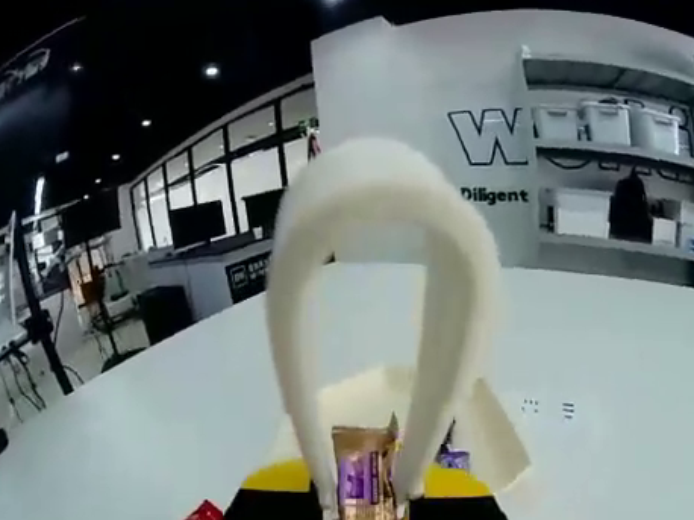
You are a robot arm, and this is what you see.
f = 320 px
**Pixel <593, 363> is it farther from camera than pixel <338, 325>? (yes/no)**
no

**Between the container @ <503, 443> and pixel <132, 314>, what's closest to the camera?**
the container @ <503, 443>

**Which is closer: pixel <208, 241>, pixel <573, 266>?**
pixel <573, 266>

**For this image, determine the depth of pixel <514, 62>.**
1.764m

**Need depth of pixel <572, 488> from the camera.**
0.154m

